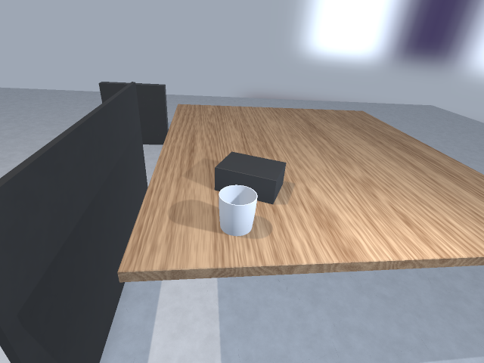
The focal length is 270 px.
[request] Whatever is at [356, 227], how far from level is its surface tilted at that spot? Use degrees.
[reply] roughly 0°
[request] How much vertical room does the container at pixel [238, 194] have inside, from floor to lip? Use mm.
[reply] roughly 80 mm
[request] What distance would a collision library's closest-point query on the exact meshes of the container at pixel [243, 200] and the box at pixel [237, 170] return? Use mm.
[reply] roughly 81 mm
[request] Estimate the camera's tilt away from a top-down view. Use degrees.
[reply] roughly 61°
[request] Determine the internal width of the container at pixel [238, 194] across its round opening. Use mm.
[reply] roughly 80 mm
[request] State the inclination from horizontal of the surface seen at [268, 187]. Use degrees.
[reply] roughly 90°
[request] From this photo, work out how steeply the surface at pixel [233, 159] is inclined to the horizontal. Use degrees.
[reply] roughly 0°
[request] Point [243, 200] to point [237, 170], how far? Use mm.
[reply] roughly 108 mm
